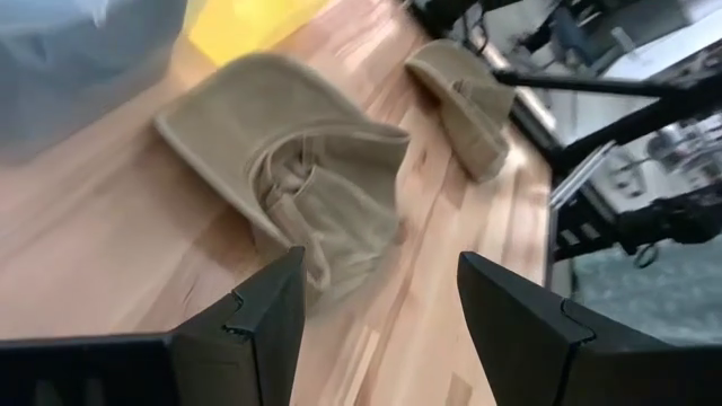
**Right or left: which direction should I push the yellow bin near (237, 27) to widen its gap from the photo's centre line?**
left

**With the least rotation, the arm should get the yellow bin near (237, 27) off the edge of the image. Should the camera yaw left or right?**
right

